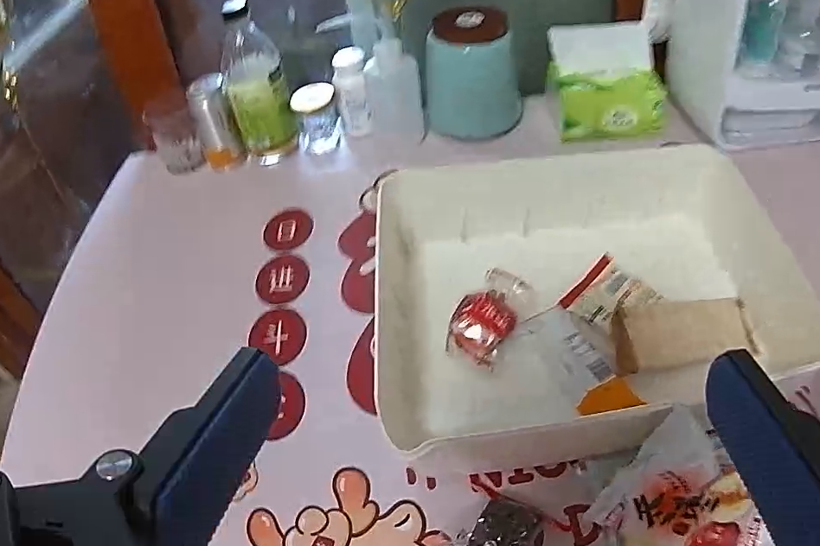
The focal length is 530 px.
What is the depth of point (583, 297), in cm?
43.2
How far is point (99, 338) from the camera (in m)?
0.417
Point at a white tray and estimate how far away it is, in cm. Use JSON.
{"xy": [680, 219], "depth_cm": 51.4}
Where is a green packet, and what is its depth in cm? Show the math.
Position in the image: (598, 105)
Endpoints: (607, 77), (607, 137)
Size in pixels = 137 − 77 = 60 px
Actual size ≈ 7.1 cm
Depth = focal length × actual size / size in pixels = 530 × 7.1 / 60 = 62.7 cm
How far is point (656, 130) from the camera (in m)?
0.618
